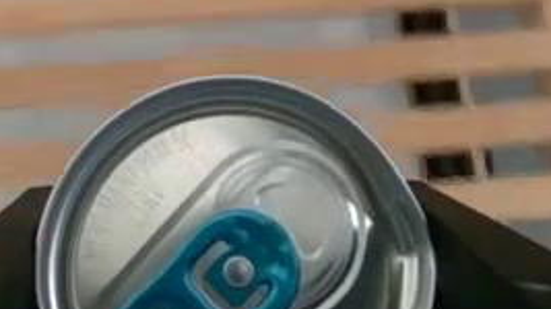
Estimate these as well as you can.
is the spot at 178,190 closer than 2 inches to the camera No
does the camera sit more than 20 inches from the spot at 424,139 No
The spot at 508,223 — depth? 10.3 inches
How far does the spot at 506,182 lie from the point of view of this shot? 10.1 inches
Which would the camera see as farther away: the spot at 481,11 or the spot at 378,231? The spot at 481,11
